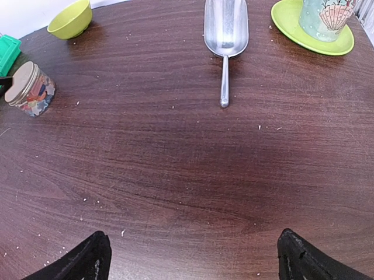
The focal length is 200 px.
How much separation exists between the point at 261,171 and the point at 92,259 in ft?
0.58

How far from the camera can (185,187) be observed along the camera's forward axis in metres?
0.21

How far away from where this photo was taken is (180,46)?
28.1cm

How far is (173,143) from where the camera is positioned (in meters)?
0.23

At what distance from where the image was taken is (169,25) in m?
0.31

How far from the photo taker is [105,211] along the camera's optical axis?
209mm

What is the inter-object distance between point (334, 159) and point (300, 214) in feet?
0.25

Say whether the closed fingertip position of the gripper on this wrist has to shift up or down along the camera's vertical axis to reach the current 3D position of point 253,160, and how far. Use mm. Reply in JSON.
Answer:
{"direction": "up", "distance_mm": 31}

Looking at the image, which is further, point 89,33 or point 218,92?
point 89,33

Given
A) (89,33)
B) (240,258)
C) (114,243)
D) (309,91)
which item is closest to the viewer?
(240,258)

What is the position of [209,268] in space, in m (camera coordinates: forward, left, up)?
(0.172, -0.020, -0.132)

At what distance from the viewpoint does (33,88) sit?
24.5 centimetres

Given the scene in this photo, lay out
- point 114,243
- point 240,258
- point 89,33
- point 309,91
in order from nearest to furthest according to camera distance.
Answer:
point 240,258, point 114,243, point 309,91, point 89,33

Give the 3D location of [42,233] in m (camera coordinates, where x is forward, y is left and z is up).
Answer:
(0.207, 0.213, -0.137)

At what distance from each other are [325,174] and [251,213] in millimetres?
97

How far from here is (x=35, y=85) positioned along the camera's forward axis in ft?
0.81

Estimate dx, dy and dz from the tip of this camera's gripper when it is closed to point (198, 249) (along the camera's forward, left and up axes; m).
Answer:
(0.089, -0.007, -0.059)

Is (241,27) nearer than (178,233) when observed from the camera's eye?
No

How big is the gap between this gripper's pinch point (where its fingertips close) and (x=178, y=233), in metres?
0.11

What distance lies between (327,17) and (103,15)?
44.2 centimetres

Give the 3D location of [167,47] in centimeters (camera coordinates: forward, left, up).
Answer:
(28.5, 3.5, 14.2)

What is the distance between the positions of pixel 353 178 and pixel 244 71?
0.20 meters

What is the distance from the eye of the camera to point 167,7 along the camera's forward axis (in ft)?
1.08

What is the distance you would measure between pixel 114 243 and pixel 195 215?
0.10m

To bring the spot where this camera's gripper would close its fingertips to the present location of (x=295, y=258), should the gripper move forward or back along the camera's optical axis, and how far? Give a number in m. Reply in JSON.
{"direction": "back", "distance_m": 0.020}

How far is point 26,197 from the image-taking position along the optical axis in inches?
9.13
